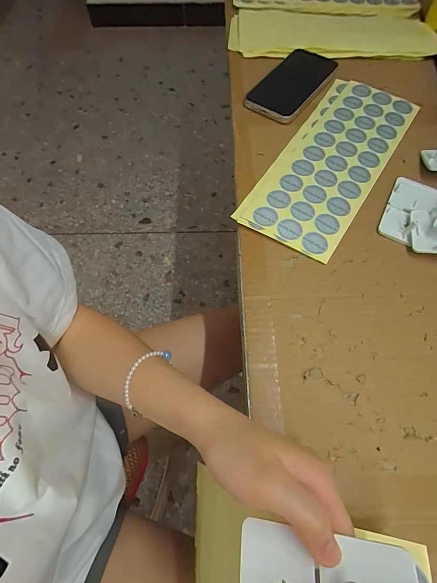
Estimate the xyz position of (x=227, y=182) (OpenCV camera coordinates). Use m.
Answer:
(0.037, -0.459, 1.255)

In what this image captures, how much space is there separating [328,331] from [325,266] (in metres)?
0.066

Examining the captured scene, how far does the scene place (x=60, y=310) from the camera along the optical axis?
27.6 centimetres

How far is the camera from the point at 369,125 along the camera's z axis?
380 millimetres

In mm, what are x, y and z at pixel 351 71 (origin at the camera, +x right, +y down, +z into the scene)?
(192, -316, 430)

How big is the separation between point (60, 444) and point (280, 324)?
0.692 ft

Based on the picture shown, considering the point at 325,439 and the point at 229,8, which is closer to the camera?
the point at 325,439

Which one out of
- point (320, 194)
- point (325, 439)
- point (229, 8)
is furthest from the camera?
point (229, 8)

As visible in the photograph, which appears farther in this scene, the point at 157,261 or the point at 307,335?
the point at 157,261

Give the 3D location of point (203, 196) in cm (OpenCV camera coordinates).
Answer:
(-6.3, -40.0, 125.7)

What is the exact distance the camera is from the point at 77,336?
0.931ft

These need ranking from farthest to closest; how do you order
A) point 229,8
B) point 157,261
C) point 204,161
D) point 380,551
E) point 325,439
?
point 204,161 > point 157,261 > point 229,8 > point 325,439 > point 380,551

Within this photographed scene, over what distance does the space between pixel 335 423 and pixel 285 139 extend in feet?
1.051

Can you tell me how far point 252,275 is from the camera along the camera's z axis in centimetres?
29.0

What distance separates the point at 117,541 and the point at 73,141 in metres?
1.512

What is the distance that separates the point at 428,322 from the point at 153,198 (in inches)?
46.22

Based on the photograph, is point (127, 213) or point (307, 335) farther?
point (127, 213)

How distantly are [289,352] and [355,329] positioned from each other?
63 millimetres

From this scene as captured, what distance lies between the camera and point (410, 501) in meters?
0.211

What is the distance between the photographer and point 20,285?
0.752ft

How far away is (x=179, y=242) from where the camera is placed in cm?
118.4

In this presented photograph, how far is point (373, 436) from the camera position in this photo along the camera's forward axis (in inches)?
9.04

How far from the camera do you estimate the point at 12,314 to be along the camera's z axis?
215mm
